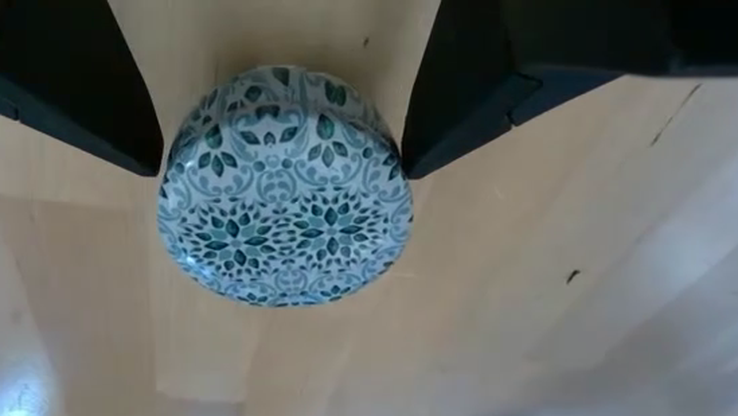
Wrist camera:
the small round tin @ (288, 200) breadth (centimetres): 5.5
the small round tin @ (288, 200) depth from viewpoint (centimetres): 9.7
